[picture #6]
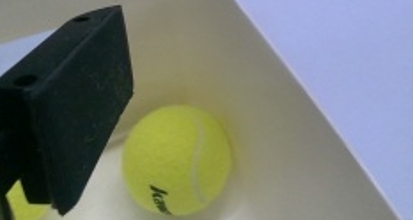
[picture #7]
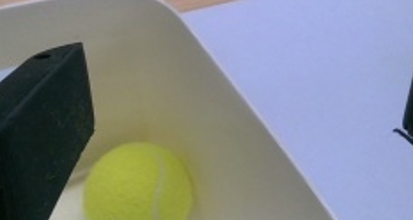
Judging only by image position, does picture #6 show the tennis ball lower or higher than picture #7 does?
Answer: higher
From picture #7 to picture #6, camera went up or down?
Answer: down
